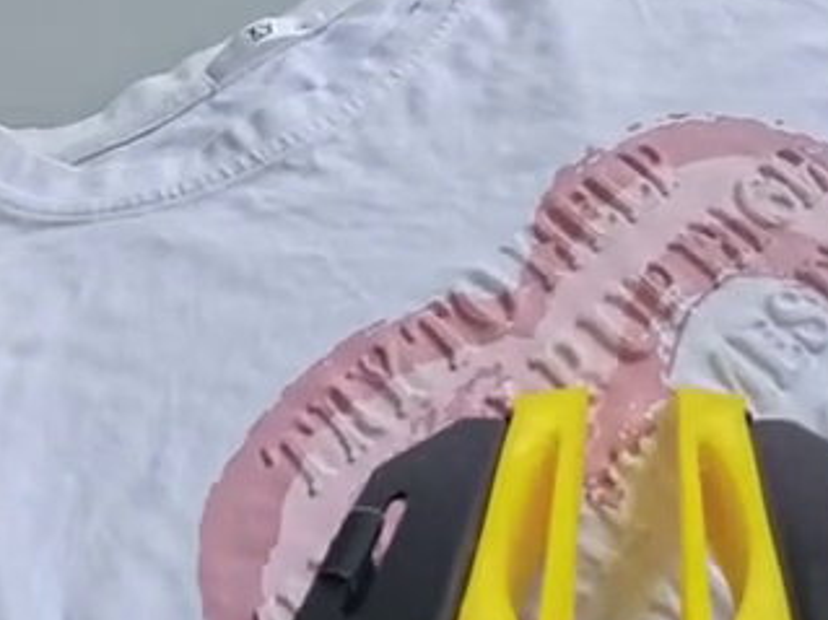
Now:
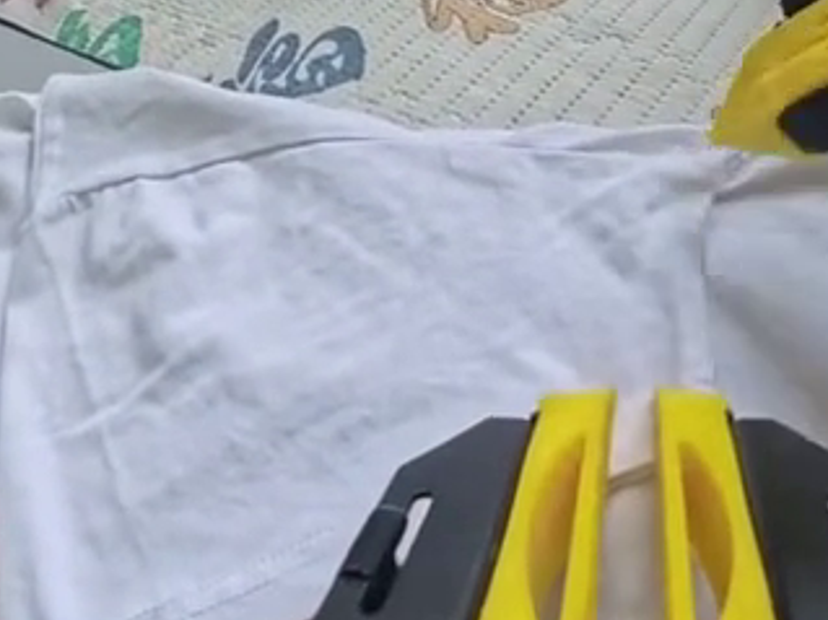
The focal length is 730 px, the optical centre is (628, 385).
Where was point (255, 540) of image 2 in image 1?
out of view
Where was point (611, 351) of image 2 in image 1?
out of view
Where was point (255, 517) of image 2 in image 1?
out of view
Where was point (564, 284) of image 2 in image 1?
out of view
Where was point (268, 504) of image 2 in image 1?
out of view
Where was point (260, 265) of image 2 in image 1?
out of view
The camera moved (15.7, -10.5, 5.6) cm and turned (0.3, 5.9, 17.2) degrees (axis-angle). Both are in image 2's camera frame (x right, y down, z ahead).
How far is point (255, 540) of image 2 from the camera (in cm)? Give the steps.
Same point in image 1: out of view, so can't triangulate
Estimated depth ≈ 18.5 cm
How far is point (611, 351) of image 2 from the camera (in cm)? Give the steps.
Same point in image 1: out of view, so can't triangulate
Estimated depth ≈ 21.6 cm
